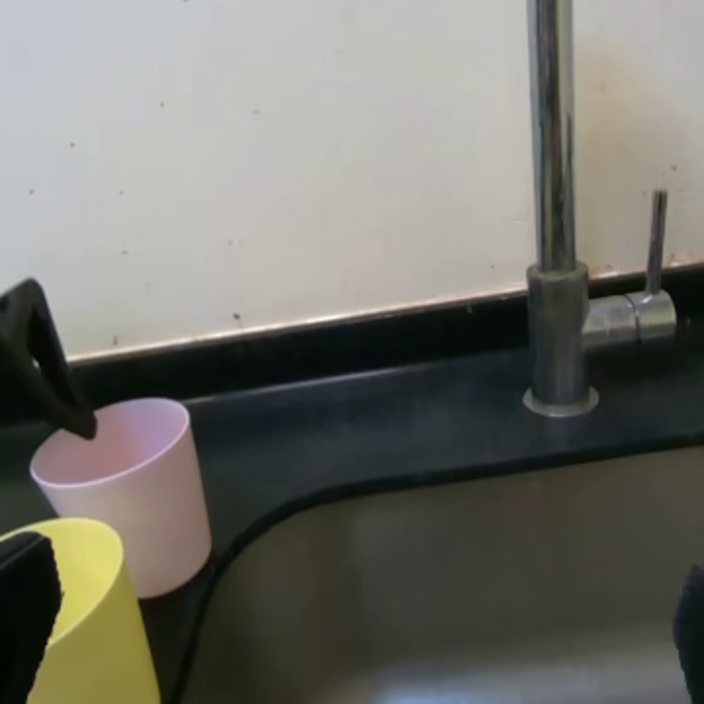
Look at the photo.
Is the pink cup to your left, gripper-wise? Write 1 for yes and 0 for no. 1
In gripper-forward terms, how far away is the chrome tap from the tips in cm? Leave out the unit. 28.8
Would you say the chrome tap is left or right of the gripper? right
